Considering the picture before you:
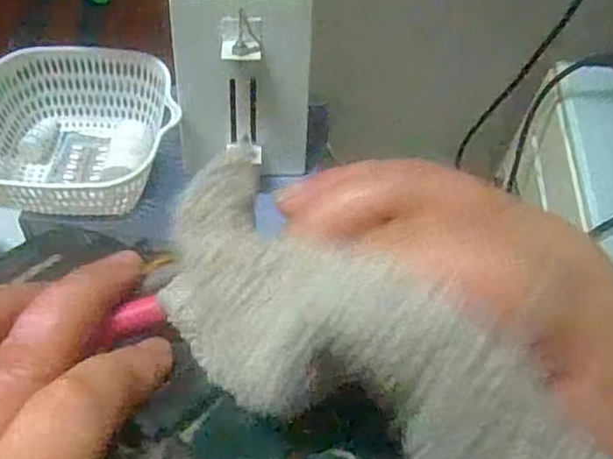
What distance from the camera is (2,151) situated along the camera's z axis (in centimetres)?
55.2

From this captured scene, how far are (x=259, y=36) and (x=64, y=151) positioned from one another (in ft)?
0.713

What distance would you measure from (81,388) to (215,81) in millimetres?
417

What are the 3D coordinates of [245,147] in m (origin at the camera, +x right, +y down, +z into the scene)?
(-0.052, -0.071, 0.544)

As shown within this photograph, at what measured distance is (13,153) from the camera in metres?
0.561

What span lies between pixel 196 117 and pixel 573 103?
32.0 centimetres

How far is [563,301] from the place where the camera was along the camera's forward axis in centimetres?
13.1

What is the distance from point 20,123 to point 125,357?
1.577 ft

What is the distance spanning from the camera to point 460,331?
0.111m

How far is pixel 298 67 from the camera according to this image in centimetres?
52.0

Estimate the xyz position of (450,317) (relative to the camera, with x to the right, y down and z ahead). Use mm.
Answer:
(24, 15, 111)

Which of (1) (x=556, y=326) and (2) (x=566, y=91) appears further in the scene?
(2) (x=566, y=91)

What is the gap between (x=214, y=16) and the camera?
494mm

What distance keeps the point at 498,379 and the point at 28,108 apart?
1.861 ft

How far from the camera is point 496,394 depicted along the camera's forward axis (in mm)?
114

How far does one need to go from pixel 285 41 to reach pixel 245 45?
3.6 cm

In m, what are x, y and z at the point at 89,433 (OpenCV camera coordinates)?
(-0.050, 0.046, 0.142)

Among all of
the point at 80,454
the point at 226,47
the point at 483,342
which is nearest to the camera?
the point at 483,342

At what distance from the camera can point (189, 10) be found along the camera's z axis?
19.32 inches

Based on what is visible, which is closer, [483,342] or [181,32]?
[483,342]

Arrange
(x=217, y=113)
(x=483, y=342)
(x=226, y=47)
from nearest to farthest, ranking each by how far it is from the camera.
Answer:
1. (x=483, y=342)
2. (x=226, y=47)
3. (x=217, y=113)

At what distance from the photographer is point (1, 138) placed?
0.555 m

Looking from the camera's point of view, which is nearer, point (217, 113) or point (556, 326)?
point (556, 326)
